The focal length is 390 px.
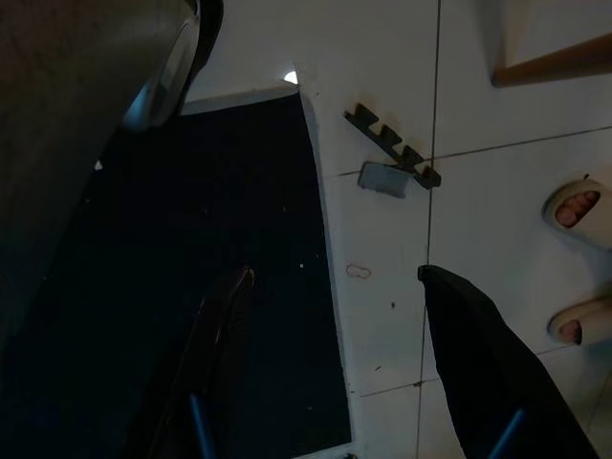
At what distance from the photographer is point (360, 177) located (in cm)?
64.7

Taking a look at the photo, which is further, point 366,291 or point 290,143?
point 366,291

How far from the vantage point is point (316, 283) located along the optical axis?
740 millimetres

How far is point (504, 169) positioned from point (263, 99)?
44.8 cm

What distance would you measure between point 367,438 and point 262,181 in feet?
2.554

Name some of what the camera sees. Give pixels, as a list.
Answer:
- dark mat (191,248)

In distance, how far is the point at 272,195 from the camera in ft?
2.085

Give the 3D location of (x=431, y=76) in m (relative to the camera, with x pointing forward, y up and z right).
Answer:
(0.589, 0.224, 0.191)

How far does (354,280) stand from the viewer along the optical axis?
2.474ft

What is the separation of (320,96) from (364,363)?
598mm

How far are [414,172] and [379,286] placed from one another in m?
0.248

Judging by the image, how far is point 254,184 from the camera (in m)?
0.620

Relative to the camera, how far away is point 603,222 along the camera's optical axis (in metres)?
0.741

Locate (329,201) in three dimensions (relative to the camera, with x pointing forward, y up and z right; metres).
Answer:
(0.659, 0.038, 0.039)

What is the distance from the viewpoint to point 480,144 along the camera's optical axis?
661 mm

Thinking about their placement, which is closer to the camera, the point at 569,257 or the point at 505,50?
the point at 505,50

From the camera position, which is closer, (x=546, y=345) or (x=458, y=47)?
(x=458, y=47)

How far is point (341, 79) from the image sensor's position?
1.865ft
